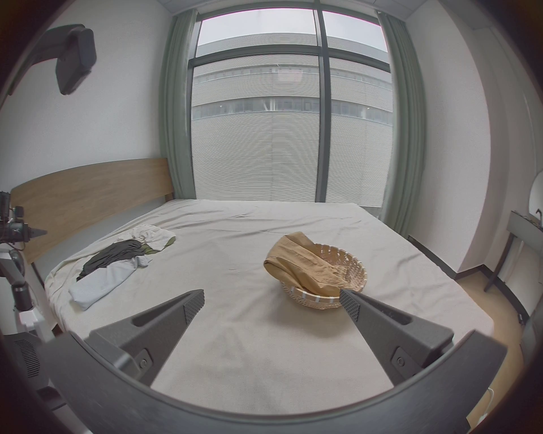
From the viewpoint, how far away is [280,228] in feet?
2.68

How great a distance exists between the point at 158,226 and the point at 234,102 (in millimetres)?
1348

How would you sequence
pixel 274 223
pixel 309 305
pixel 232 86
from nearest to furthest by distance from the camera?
1. pixel 309 305
2. pixel 274 223
3. pixel 232 86

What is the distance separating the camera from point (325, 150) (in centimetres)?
124.2

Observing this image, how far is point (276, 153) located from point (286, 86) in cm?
70.6

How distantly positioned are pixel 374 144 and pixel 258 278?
1580mm

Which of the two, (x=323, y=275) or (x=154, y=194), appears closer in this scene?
(x=323, y=275)

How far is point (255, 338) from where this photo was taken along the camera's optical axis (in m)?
0.27

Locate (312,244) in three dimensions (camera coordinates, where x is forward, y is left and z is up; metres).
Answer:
(0.538, -0.156, -0.103)

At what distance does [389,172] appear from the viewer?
119.7cm

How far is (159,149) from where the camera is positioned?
1.26 m

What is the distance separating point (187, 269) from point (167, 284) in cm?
9.8

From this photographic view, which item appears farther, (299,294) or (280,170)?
(280,170)

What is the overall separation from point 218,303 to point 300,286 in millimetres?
237

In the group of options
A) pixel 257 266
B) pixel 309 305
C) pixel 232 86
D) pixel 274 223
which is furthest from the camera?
pixel 232 86

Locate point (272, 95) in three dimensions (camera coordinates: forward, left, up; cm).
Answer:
(119.4, -1.8, 120.4)

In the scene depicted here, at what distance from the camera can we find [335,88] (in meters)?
1.05

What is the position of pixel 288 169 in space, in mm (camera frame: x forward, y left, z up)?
(1434, -181, 482)

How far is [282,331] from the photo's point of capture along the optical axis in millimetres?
288

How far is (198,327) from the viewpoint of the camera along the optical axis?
286mm

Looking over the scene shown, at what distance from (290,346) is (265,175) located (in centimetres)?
140.6

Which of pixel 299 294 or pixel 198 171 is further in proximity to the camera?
pixel 198 171

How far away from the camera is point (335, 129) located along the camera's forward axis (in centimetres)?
118.0
